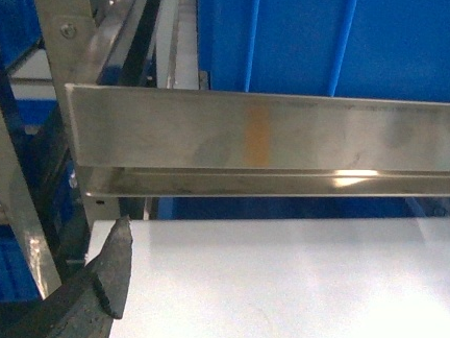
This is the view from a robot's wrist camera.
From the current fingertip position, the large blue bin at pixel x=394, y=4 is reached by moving 85 mm right, 21 mm up and 235 mm forward.
